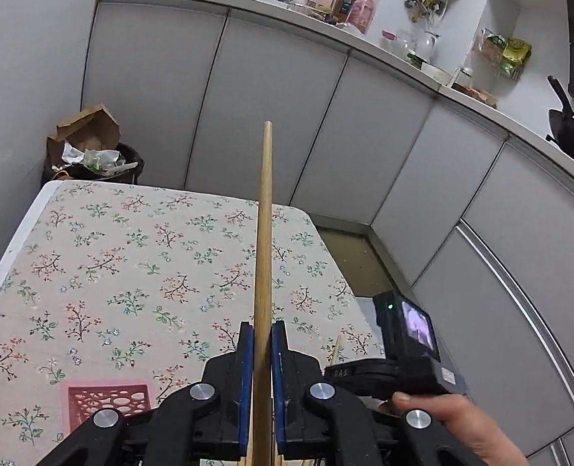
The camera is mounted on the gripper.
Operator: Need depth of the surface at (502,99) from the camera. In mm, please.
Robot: 1216
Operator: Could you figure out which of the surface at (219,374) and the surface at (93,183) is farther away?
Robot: surface at (93,183)
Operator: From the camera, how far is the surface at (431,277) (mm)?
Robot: 985
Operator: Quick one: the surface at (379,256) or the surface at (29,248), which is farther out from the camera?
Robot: surface at (379,256)
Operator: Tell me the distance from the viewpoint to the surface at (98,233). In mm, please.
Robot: 439
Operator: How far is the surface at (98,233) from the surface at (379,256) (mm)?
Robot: 1113
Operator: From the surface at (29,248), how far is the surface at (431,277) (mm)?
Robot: 1104
